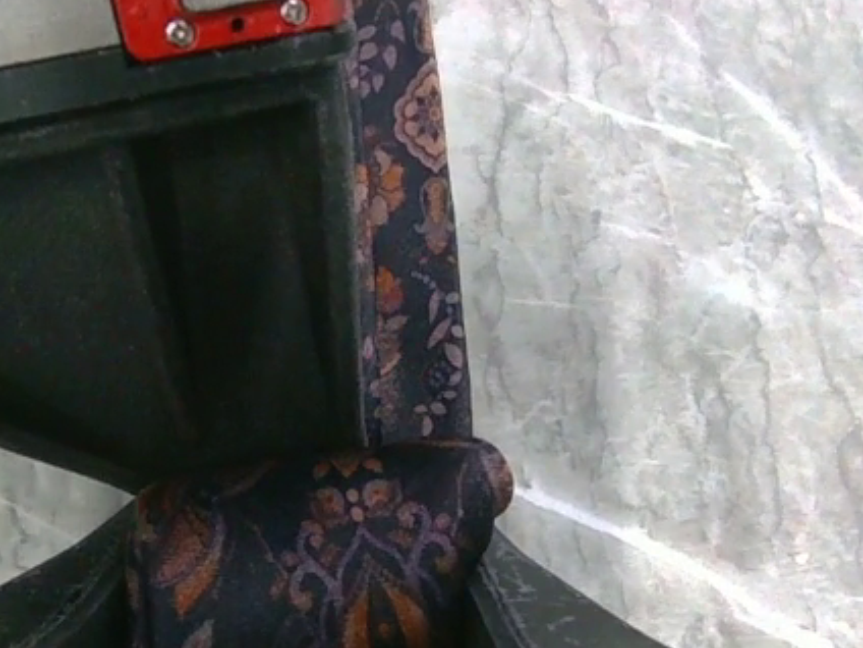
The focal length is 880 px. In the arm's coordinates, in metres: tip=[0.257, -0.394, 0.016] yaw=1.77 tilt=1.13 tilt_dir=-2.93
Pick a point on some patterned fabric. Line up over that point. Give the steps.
Patterned fabric: at (298, 559)
Where the gripper would land: (311, 499)
Error right in the image ≈ 0.002 m
Error up in the image ≈ -0.012 m
Image right, in the arm's axes = (cos(yaw), sin(yaw)) = (cos(1.77), sin(1.77)) = (-0.198, 0.980)
Image up, in the arm's axes = (-sin(yaw), cos(yaw)) = (-0.980, -0.198)
Move = error right × image right + error up × image up = 0.002 × (-0.198, 0.980) + (-0.012) × (-0.980, -0.198) = (0.011, 0.004) m
New position = tip + move = (0.257, -0.394) + (0.011, 0.004) = (0.268, -0.390) m
Distance to move = √(0.011² + 0.004²) = 0.012 m
Lined up already (within 0.02 m)? 0.012 < 0.02, so yes
